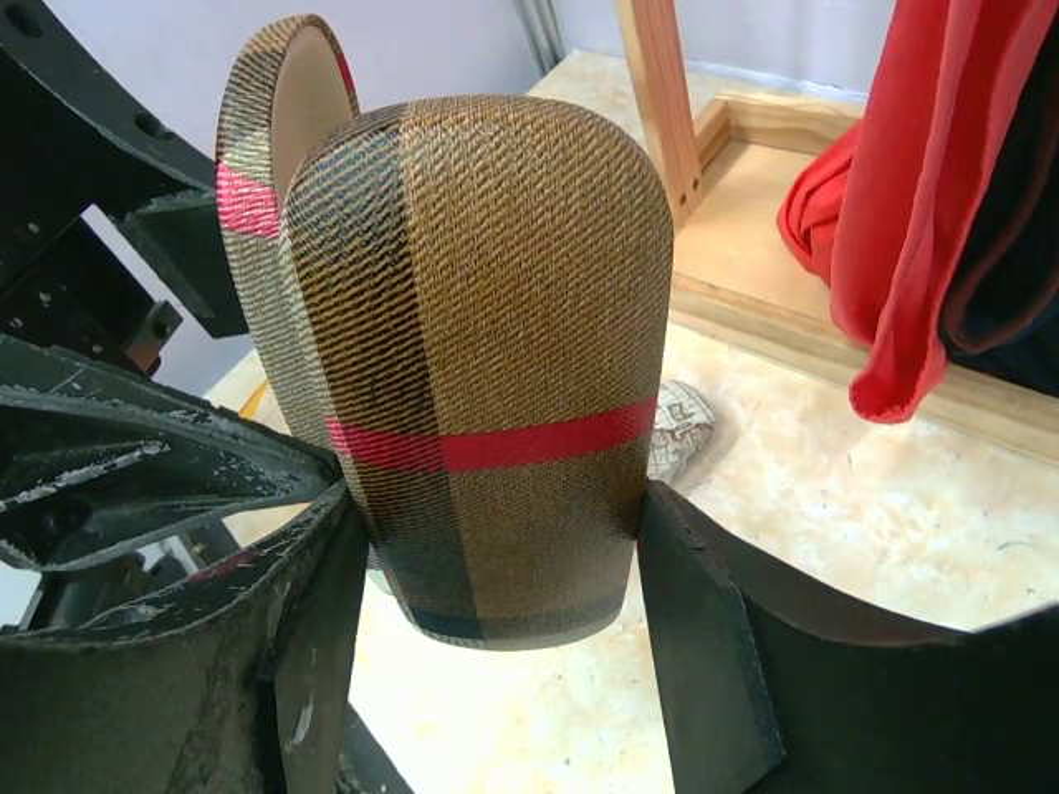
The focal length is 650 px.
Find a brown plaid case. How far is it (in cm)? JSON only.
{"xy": [457, 293], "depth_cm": 9.3}
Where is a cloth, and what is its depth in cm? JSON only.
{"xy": [877, 215], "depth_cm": 26.6}
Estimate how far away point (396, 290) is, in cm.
9.2
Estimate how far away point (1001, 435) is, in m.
0.41
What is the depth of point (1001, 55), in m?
0.19
